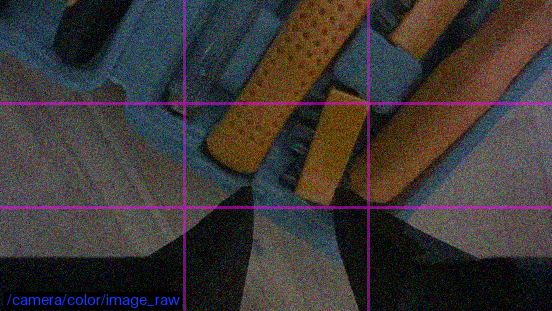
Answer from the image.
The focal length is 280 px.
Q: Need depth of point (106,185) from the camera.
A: 14.4 centimetres
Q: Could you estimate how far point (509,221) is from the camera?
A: 14.4 centimetres
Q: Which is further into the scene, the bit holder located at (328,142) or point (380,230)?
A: The bit holder located at (328,142)
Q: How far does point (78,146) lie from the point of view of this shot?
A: 13.9 centimetres
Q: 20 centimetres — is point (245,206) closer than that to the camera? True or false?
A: True
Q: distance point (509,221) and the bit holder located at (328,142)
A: 11.1 centimetres
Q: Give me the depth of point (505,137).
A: 13.2 centimetres
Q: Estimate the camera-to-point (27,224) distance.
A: 15.1 centimetres
